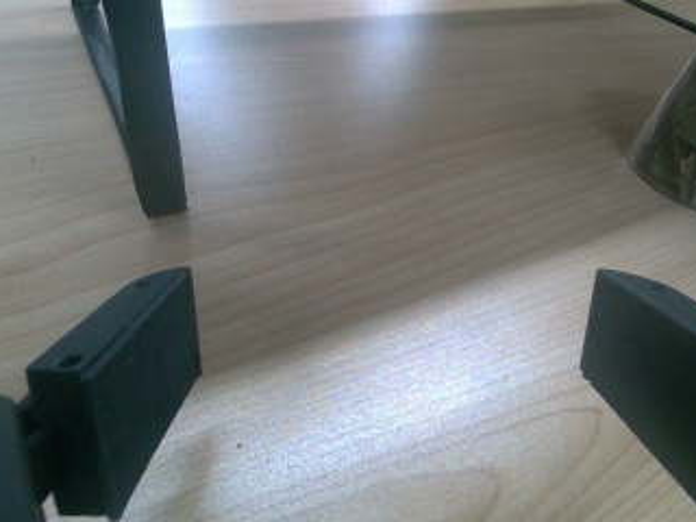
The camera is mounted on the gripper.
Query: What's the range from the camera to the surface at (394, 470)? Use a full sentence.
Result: The z-distance from the camera to the surface at (394, 470) is 0.117 m.
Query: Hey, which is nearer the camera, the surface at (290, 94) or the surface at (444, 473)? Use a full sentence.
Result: Comparing the surface at (290, 94) with the surface at (444, 473), the nearer to the camera is the surface at (444, 473).
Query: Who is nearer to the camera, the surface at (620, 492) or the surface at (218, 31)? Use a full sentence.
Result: Looking at the surface at (620, 492) and the surface at (218, 31), what sits nearer the lens is the surface at (620, 492).
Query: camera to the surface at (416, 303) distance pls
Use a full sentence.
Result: Along the camera's viewing axis, the surface at (416, 303) is 0.154 m out.
